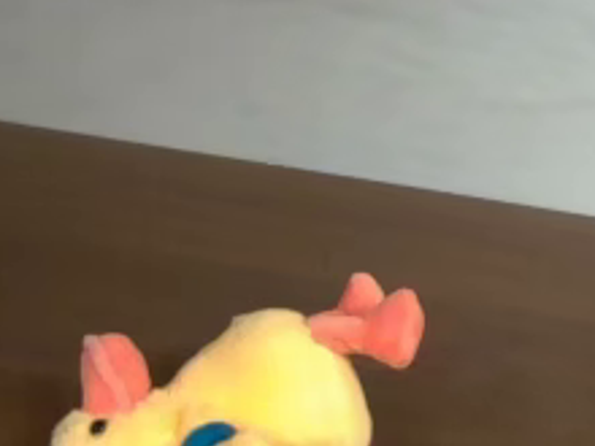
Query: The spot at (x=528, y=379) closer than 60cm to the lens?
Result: yep
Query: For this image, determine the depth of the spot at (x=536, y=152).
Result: It's about 60cm away.
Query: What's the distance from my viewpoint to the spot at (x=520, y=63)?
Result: The depth is 58cm.
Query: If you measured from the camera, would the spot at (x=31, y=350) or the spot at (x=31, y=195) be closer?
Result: Pretty sure it's the spot at (x=31, y=350).
